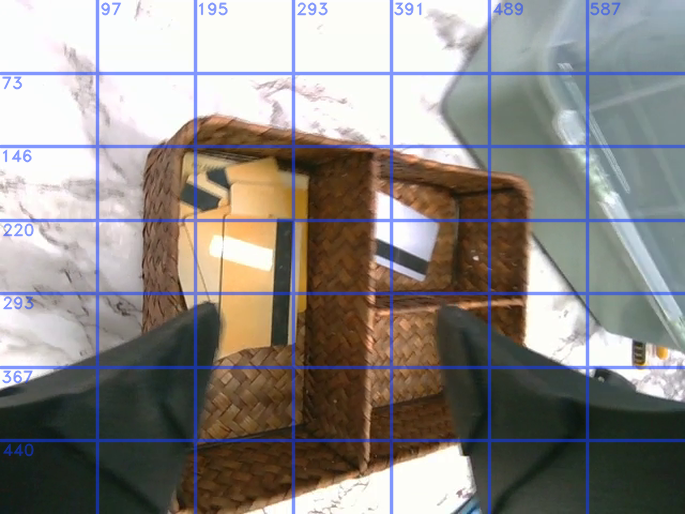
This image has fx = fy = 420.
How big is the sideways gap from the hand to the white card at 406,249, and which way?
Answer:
right 0.057 metres
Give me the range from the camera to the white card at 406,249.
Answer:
0.351 metres
